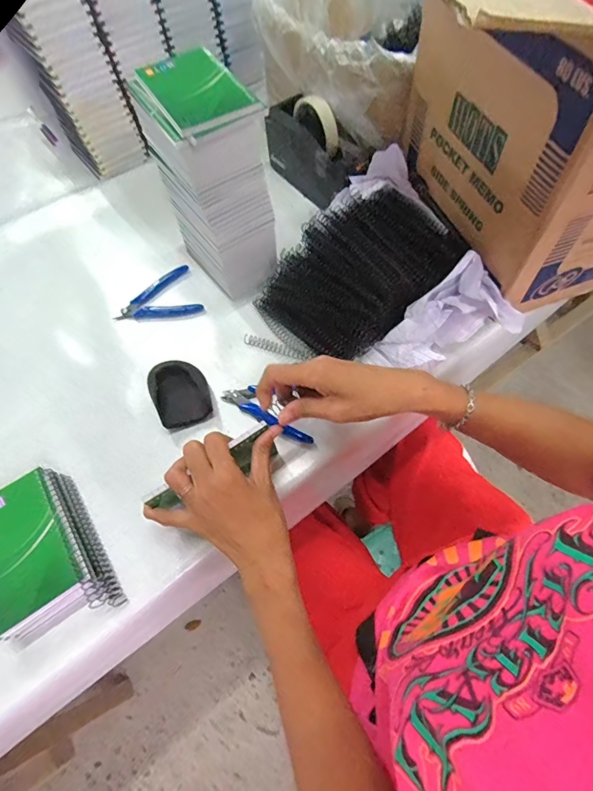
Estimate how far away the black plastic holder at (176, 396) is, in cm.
49.4
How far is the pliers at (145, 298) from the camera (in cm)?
57.1
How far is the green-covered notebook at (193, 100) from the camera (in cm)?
39.9
